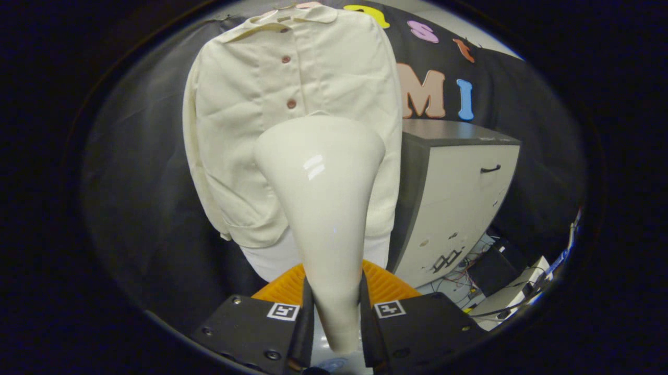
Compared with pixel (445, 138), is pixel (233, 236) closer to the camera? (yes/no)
no
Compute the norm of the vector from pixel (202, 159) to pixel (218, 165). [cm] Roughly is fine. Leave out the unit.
4
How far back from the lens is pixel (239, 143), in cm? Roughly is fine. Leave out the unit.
23
